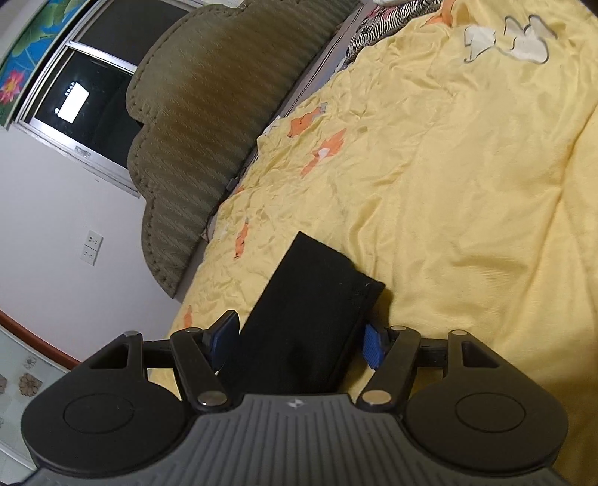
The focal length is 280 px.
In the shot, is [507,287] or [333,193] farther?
[333,193]

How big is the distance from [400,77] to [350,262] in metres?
0.220

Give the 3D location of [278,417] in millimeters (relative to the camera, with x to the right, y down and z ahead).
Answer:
(-4, 34, 51)

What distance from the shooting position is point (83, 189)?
1.110m

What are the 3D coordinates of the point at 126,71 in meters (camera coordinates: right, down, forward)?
(-0.920, -0.981, 1.065)

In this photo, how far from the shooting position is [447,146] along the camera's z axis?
5.46 inches

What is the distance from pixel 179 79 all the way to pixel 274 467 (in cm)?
148.5

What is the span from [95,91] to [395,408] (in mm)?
1770

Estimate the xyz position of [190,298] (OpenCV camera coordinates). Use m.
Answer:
(-0.272, 0.115, 0.674)

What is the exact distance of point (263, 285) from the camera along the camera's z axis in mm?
285

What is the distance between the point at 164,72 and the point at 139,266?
3.257ft

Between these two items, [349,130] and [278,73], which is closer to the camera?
[349,130]

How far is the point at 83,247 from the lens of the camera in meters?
1.154

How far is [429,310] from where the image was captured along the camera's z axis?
10.9 cm

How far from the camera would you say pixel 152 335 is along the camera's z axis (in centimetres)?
135.9

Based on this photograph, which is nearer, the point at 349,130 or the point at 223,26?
the point at 349,130

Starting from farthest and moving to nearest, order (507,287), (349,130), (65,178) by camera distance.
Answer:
(65,178) > (349,130) > (507,287)

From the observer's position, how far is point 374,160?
20.9 cm

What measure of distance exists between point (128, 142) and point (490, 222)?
1550mm

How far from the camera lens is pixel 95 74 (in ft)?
3.340

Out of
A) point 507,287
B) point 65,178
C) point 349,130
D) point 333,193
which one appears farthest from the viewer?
point 65,178

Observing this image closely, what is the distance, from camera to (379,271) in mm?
146

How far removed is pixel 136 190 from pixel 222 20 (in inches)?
40.14
